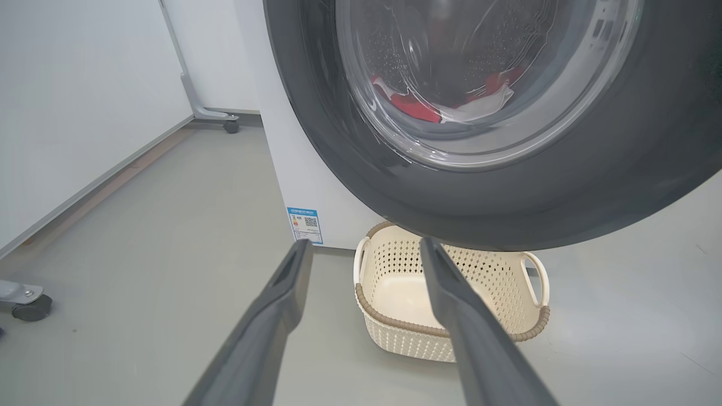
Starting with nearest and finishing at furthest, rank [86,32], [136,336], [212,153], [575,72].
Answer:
[575,72], [136,336], [86,32], [212,153]

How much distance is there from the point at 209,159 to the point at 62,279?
0.472 m

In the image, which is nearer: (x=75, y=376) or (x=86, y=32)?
(x=75, y=376)

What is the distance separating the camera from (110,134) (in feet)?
2.425

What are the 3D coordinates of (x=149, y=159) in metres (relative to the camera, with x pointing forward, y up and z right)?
(0.846, 0.174, -0.666)

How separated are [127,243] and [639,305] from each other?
3.554ft

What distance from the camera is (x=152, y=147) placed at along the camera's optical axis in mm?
885

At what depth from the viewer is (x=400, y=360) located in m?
0.470

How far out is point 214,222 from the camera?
2.184 ft

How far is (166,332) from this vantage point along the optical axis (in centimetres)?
46.4

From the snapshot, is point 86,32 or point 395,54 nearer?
point 395,54

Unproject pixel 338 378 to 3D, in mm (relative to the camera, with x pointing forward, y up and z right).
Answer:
(441, -262, -39)

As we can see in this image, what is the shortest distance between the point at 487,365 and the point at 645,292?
0.745 metres

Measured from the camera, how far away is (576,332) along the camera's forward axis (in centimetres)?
48.4

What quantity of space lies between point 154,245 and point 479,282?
0.687 m

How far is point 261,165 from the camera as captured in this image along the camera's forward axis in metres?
0.858

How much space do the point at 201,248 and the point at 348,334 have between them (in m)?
0.376

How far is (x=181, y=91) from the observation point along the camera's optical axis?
3.070 ft

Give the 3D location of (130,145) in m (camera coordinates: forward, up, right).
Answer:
(0.804, 0.209, -0.694)

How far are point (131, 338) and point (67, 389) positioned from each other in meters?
0.101

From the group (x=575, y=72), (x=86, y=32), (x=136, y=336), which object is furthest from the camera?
(x=86, y=32)

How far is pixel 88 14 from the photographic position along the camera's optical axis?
0.620 metres

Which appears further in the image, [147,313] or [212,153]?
[212,153]
